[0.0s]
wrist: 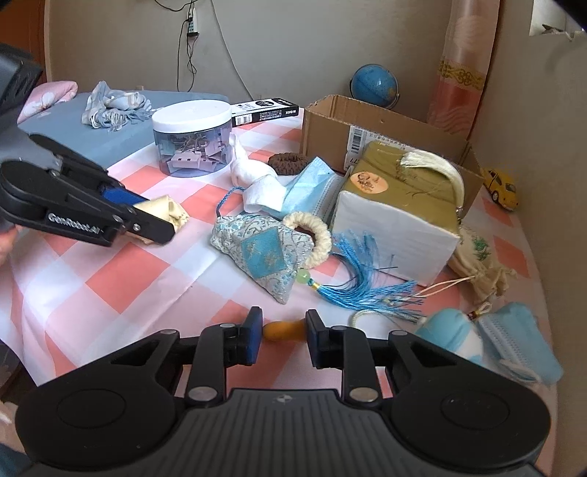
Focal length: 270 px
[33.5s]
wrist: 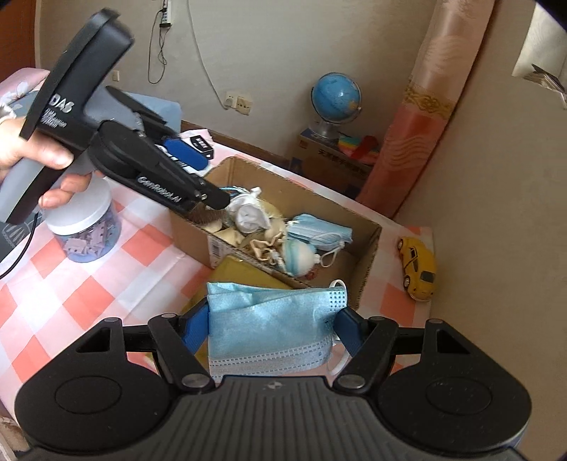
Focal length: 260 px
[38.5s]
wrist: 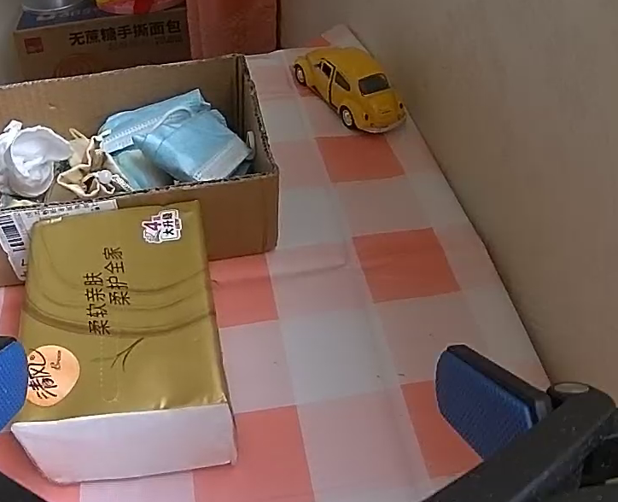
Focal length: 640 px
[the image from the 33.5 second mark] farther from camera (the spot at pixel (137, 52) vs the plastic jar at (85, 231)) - the spot at pixel (137, 52)
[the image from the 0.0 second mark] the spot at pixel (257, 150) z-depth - 36.2 centimeters
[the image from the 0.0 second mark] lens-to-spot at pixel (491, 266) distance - 18.8 centimeters
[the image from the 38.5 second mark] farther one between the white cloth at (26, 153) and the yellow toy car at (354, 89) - the yellow toy car
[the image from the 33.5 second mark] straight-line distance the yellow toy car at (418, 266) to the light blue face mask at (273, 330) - 30.0 centimeters
